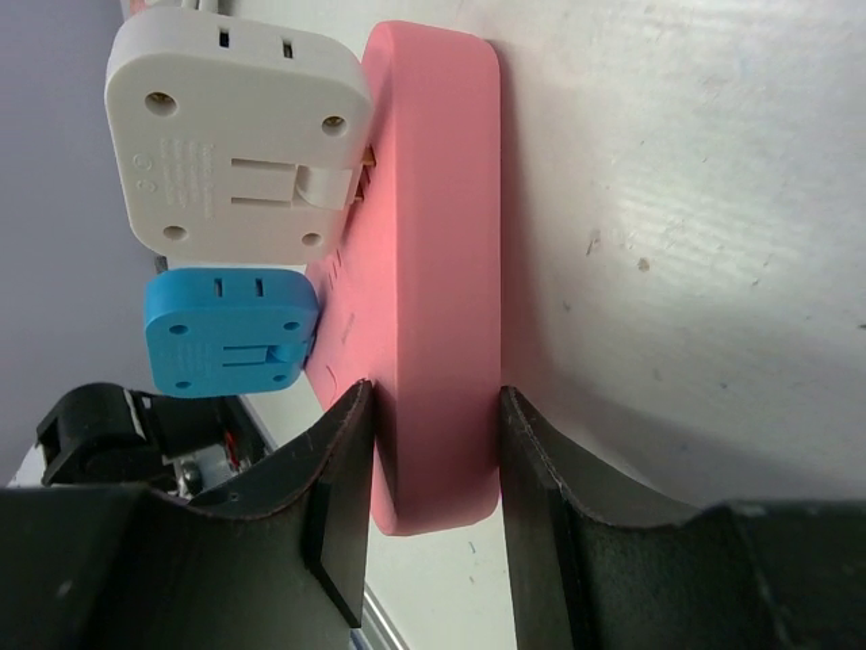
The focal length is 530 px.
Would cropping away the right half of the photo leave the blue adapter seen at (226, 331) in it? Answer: yes
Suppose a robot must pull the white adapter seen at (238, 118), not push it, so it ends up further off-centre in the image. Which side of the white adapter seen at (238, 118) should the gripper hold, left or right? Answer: left
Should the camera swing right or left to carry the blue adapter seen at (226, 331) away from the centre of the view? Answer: right
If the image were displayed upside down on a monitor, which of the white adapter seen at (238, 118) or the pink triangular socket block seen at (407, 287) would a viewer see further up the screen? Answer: the pink triangular socket block
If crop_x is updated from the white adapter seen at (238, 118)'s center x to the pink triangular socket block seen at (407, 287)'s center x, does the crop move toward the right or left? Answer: right
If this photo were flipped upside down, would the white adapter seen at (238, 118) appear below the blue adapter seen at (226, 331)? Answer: yes
